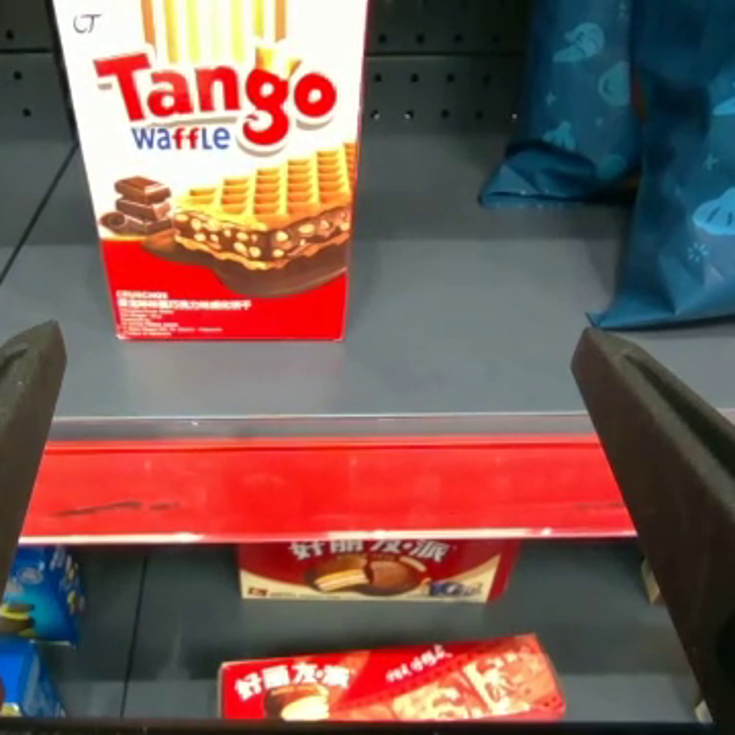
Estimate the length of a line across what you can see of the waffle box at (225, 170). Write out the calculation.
Physical size ≈ 10.5 cm
Endpoints: (86, 170), (356, 170)
Size in pixels = 356 - 86 = 270 px
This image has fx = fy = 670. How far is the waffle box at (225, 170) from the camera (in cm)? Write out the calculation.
Depth = focal length · physical size / size in pixels = 670 · 10.5 / 270 = 26.1 cm
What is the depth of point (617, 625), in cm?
63.4
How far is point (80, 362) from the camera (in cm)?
28.9
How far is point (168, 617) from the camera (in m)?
0.650
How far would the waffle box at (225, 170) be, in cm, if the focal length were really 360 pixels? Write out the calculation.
Depth = focal length · physical size / size in pixels = 360 · 10.5 / 270 = 14.0 cm
